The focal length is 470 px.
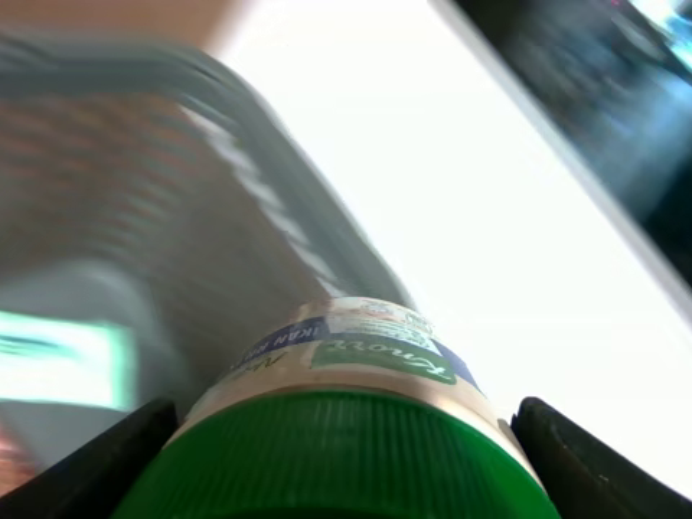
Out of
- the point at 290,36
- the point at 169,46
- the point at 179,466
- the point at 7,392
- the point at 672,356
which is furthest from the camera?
the point at 290,36

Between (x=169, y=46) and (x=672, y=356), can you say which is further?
(x=672, y=356)

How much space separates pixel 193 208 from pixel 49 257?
165 mm

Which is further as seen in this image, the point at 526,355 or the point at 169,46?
the point at 526,355

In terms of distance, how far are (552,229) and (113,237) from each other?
477 millimetres

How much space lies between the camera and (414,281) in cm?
65.3

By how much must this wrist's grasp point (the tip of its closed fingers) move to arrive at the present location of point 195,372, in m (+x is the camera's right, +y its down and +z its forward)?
(-0.150, 0.080, 0.374)

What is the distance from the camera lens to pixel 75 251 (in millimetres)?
457

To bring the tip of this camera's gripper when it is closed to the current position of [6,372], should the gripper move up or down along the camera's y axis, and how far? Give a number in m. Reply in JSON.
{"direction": "down", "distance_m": 0.057}

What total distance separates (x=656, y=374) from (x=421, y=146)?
1.264 ft

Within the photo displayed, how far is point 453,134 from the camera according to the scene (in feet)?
1.84

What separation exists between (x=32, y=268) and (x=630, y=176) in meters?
0.66

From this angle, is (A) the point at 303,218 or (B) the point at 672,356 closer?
(A) the point at 303,218

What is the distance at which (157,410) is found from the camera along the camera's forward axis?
0.09m

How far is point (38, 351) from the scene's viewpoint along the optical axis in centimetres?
39.1

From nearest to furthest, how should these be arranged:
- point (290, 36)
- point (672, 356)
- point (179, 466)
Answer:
point (179, 466) → point (672, 356) → point (290, 36)

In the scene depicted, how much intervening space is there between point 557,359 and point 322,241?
0.40 m

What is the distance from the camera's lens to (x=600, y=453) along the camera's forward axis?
6.9 centimetres

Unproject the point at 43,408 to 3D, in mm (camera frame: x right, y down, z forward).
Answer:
(-246, 122, 374)

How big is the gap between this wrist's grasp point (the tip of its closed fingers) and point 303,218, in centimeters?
26.9

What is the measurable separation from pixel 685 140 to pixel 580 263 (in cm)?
17.9

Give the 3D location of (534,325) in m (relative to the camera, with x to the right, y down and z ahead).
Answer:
(0.238, 0.083, 0.595)

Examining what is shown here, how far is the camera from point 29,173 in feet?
1.09

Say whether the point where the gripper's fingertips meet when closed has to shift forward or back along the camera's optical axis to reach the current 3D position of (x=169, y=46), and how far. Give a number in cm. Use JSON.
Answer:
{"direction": "forward", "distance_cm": 23.7}

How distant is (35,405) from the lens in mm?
371

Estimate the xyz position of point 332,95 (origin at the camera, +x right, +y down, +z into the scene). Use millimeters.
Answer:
(-18, -215, 614)

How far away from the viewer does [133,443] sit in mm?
79
